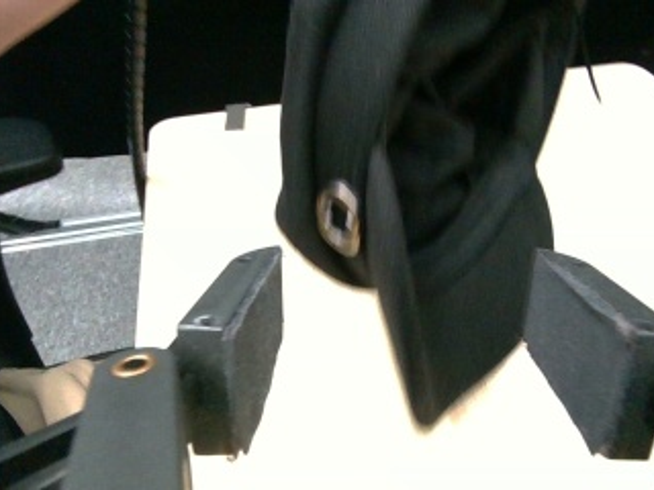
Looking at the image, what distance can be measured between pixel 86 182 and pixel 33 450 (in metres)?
1.43

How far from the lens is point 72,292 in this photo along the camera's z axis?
3.638ft

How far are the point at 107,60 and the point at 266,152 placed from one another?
790 millimetres

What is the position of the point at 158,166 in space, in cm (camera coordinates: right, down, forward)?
(-15.7, -7.4, 43.0)

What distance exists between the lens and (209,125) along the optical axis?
47.2cm

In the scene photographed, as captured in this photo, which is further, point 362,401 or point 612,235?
point 612,235

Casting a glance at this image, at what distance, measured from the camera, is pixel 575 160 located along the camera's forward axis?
1.378ft

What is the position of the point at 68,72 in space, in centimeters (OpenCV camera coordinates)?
(-56.9, -38.2, 102.3)

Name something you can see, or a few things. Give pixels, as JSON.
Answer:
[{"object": "metal buckle", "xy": [338, 217]}]

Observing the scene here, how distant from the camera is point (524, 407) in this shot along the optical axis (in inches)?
10.55

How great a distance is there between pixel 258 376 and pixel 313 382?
0.684 feet

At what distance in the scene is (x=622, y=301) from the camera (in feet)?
0.24

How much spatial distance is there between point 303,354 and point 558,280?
231mm

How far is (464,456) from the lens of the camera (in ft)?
0.83

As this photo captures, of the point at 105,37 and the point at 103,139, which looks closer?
the point at 105,37

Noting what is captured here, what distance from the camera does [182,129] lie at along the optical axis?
1.541 feet

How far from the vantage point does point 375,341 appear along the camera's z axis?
302 millimetres
